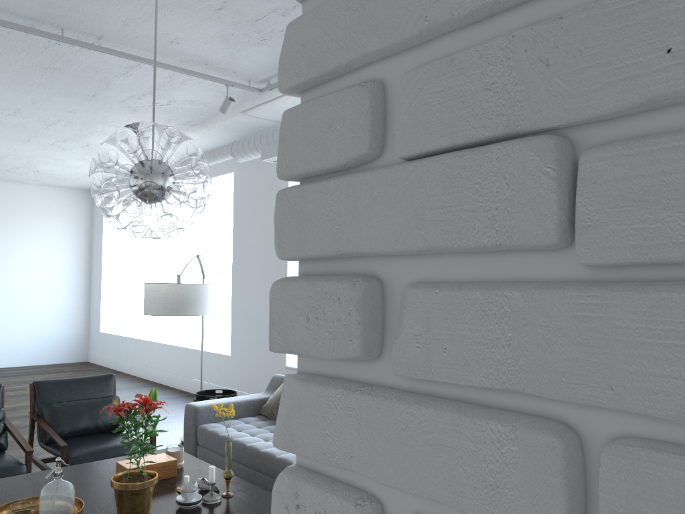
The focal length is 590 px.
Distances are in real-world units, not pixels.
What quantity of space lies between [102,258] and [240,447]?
787cm

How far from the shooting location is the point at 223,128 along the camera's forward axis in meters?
6.68

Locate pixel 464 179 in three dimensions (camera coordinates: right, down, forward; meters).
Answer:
(0.07, -0.05, 0.35)

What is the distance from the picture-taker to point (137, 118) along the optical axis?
249 inches

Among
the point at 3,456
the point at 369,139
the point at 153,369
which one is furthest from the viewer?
the point at 153,369

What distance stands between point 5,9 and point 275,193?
3325 mm

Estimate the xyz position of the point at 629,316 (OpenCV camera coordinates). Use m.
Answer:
(0.14, 0.03, 0.28)

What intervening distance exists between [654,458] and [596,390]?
1.5 inches

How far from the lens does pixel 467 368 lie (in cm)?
36

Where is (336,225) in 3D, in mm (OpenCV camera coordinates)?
(-4, -23, 441)

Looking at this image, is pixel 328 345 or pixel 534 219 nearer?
pixel 534 219

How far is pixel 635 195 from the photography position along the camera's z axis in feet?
0.93

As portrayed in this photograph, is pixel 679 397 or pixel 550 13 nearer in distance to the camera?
pixel 679 397

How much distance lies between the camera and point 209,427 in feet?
14.5

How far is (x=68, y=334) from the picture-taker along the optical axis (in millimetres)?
10938

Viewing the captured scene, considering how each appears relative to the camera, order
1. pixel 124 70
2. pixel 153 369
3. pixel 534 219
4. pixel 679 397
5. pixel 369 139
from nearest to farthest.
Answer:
1. pixel 679 397
2. pixel 534 219
3. pixel 369 139
4. pixel 124 70
5. pixel 153 369

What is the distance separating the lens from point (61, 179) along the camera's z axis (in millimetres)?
10031

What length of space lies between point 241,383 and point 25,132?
390cm

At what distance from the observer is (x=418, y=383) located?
0.40 m

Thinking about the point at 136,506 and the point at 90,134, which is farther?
the point at 90,134

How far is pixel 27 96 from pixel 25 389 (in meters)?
4.45

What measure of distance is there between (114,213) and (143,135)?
8930mm

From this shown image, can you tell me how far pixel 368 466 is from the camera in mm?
409
